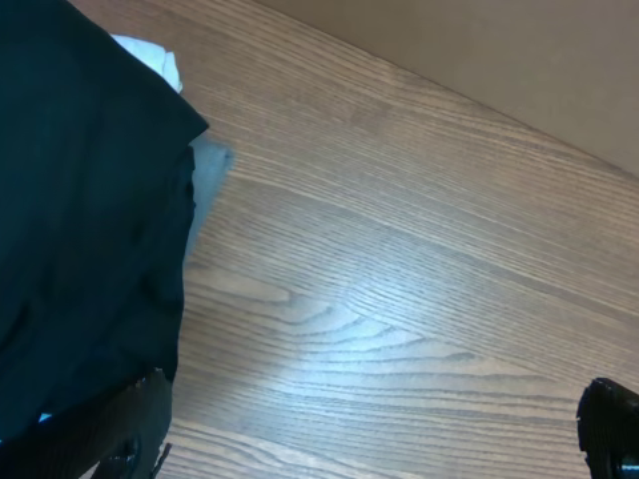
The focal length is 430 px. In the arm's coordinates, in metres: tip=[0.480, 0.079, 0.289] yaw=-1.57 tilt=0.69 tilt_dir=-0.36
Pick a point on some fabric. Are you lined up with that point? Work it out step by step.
Fabric: at (73, 132)
Going straight down, the gripper lands at: (280, 338)
Offset right in the image ≈ -0.118 m
Offset up in the image ≈ 0.105 m
Image right, in the arm's axes = (cos(yaw), sin(yaw)) = (cos(-1.57), sin(-1.57)) = (0.001, -1.000)
Image up, in the arm's axes = (-sin(yaw), cos(yaw)) = (1.000, 0.001)
Move = offset right × image right + offset up × image up = -0.118 × (0.001, -1.000) + 0.105 × (1.000, 0.001) = (0.105, 0.118) m
Target = tip + move = (0.480, 0.079) + (0.105, 0.118) = (0.585, 0.197) m
Distance to move = √(0.105² + 0.118²) = 0.158 m
Lined up (within 0.02 m)? 0.158 ≥ 0.02, so no
